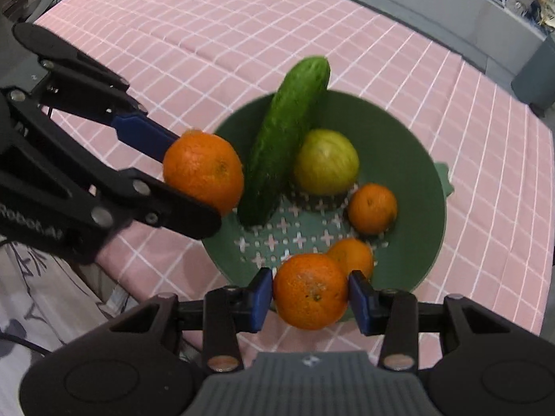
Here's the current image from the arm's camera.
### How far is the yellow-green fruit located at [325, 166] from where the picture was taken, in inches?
10 in

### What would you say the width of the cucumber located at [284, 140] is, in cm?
4 cm

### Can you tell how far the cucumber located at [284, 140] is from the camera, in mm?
228 mm

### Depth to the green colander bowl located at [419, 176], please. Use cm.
25 cm

